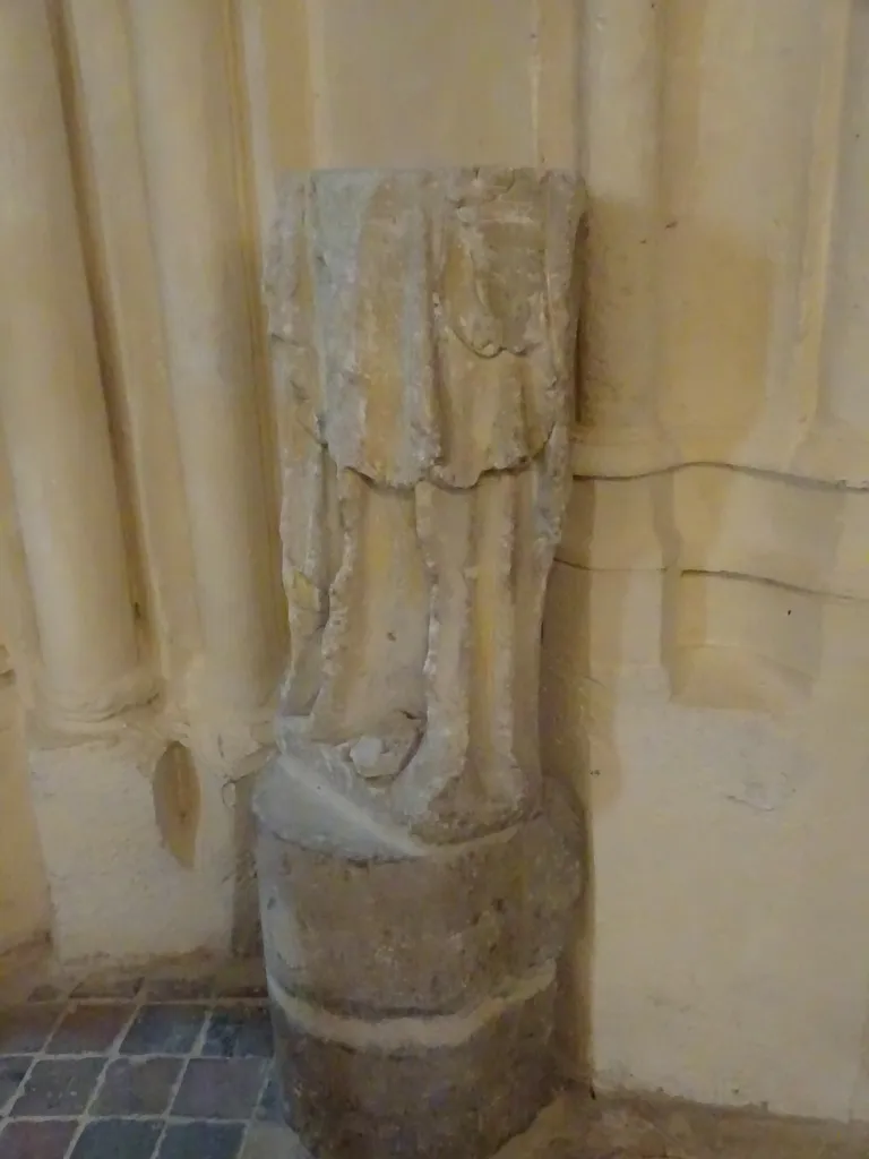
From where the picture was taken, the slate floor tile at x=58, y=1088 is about 249 centimeters away.
